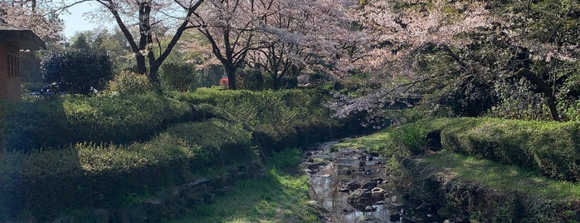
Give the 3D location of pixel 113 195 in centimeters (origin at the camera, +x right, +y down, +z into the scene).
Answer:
(-301, 143, 859)

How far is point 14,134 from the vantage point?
29.3 ft

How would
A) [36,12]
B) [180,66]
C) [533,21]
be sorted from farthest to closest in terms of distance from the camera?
[180,66] → [36,12] → [533,21]

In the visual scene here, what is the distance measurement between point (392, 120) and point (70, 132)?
531 inches

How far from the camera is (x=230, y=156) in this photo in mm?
13188

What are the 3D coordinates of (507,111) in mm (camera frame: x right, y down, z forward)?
(5829, 11, 13539)

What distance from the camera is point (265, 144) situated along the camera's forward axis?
57.2 feet

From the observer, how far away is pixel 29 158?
8141 mm

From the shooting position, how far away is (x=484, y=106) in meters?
15.8

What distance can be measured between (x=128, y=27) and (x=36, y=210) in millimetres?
12425

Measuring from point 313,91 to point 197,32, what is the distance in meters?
8.59

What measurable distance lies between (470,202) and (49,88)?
12769mm

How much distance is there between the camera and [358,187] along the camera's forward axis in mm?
14672

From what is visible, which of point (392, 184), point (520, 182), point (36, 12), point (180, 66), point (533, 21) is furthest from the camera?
point (180, 66)

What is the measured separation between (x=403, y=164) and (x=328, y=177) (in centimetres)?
299

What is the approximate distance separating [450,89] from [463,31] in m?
2.55

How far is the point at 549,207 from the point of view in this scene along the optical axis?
837cm

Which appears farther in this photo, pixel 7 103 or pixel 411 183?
pixel 411 183

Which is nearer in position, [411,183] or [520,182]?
[520,182]

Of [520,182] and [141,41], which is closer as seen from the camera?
[520,182]

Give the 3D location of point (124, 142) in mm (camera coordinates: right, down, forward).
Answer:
(-3503, 660, 10711)

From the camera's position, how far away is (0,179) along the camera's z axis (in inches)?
287

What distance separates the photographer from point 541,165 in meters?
9.38
